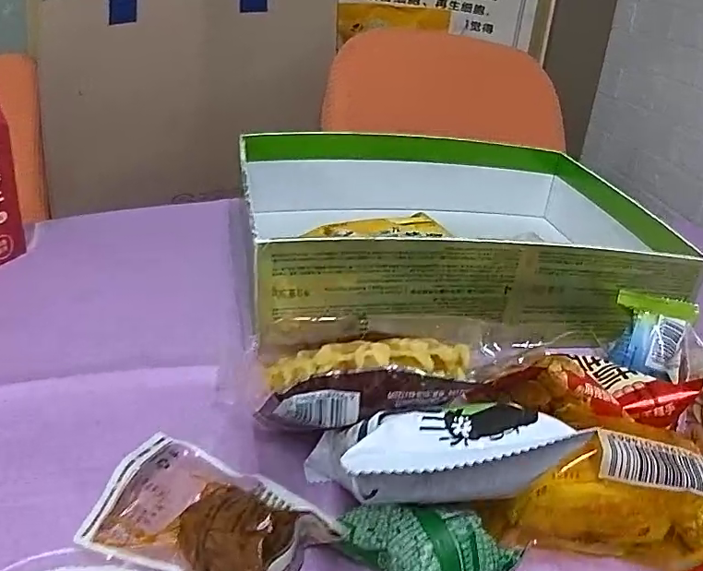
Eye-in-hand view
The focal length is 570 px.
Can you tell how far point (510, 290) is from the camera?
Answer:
12 inches
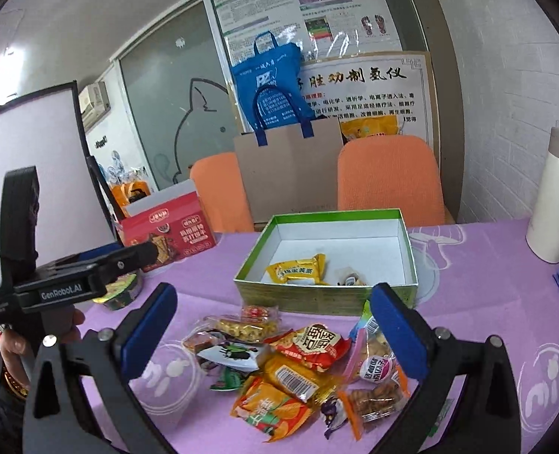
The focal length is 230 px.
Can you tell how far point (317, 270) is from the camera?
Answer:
15 inches
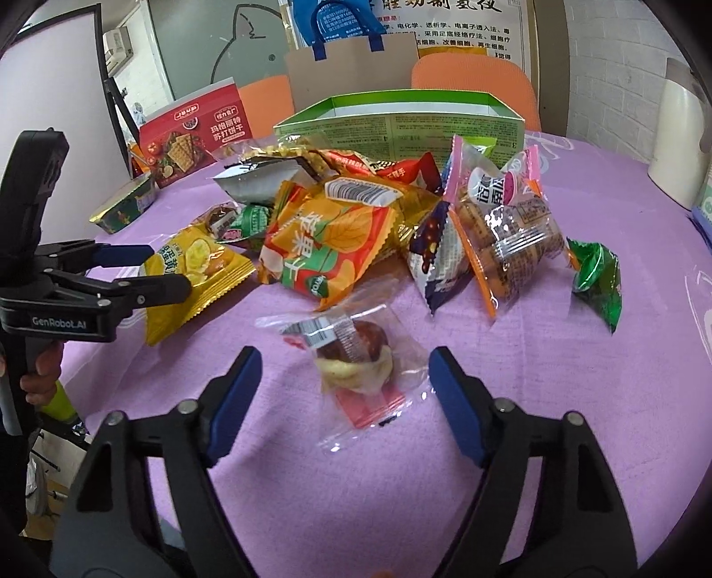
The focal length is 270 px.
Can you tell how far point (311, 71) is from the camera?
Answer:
27 inches
